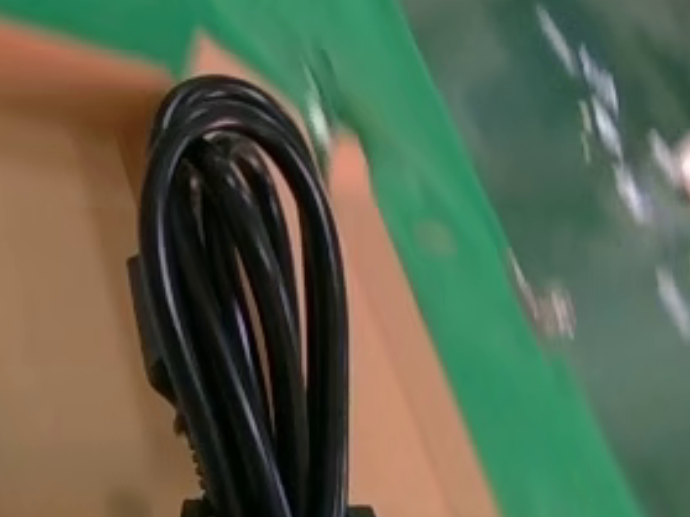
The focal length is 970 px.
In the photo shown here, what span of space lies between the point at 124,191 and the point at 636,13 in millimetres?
4940

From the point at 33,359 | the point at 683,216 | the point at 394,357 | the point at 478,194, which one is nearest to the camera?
the point at 33,359

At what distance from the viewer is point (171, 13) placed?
2.030ft

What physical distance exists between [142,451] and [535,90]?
10.576 ft

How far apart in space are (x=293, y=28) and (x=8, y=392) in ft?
1.404

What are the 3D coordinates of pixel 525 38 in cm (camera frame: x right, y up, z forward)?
(67.4, 83.3, 370.4)

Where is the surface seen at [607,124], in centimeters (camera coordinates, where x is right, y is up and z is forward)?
(99.5, 51.8, 382.9)

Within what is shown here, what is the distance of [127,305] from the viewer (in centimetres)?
46.1

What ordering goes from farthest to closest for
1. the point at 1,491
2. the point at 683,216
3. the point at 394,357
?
the point at 683,216 → the point at 394,357 → the point at 1,491

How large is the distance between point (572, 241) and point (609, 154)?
2.591ft

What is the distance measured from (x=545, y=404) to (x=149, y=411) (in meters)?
0.360

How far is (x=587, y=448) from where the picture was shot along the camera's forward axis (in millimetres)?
725

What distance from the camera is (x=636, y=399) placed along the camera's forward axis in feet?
9.051

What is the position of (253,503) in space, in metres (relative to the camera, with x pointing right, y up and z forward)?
(-0.013, -0.035, 0.142)

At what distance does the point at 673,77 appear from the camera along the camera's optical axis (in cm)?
484.4

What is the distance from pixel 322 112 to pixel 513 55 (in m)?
2.964

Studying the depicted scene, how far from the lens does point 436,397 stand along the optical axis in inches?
24.29

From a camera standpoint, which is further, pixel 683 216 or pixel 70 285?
pixel 683 216

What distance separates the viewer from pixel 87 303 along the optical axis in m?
0.442

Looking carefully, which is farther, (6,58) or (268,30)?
(268,30)

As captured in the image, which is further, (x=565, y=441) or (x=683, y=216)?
(x=683, y=216)

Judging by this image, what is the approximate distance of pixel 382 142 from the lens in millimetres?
737

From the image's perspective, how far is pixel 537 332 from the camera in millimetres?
764
